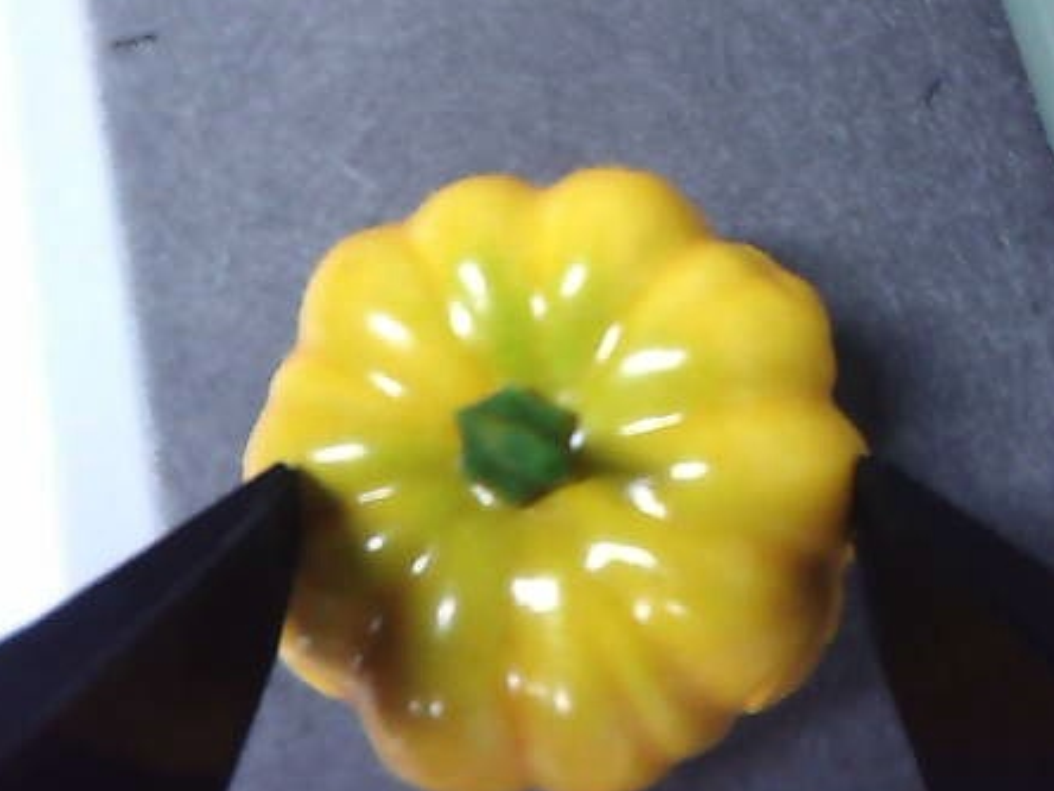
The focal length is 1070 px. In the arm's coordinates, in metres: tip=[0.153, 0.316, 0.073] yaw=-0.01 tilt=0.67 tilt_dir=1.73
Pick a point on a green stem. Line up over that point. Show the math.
Green stem: pixel (518, 440)
Spot straight below the gripper: (580, 498)
Gap right in the image: about -0.004 m
Gap up in the image: about 0.005 m
Image right, in the arm's axes = (cos(yaw), sin(yaw)) = (cos(-0.01), sin(-0.01)) = (1.000, -0.010)
Image up, in the arm's axes = (-sin(yaw), cos(yaw)) = (0.010, 1.000)
Move = gap right * image right + gap up * image up = -0.004 * (1.000, -0.010) + 0.005 * (0.010, 1.000) = (-0.004, 0.005) m
New position = tip + move = (0.153, 0.316) + (-0.004, 0.005) = (0.149, 0.321) m
Length of the move = sqrt((-0.004)^2 + 0.005^2) = 0.006 m
Lined up before the move (within 0.02 m)? 0.006 < 0.02, so yes
